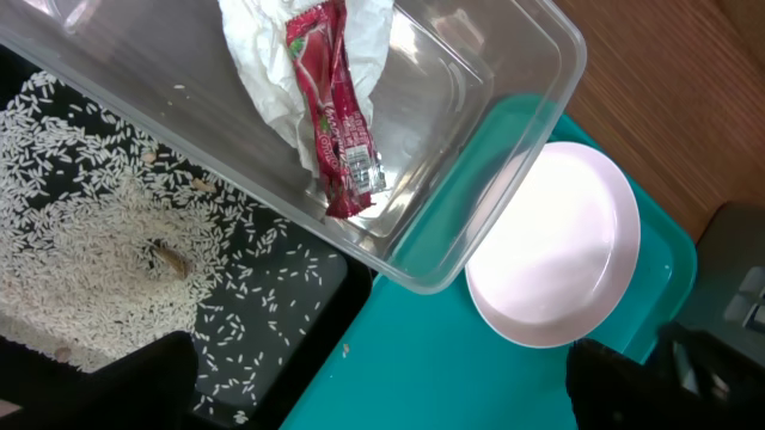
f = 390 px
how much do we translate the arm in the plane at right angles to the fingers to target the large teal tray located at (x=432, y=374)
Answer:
43 mm right, 209 mm down
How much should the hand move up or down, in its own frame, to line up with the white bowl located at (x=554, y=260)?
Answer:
128 mm down
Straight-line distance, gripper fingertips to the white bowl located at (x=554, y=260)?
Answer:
318 mm
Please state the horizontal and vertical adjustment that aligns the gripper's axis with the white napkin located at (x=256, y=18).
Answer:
79 mm left, 77 mm up
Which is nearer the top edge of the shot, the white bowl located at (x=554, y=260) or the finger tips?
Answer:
the white bowl located at (x=554, y=260)
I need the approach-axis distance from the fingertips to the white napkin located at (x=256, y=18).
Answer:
196 mm
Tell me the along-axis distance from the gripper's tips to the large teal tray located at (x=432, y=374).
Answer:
179 mm
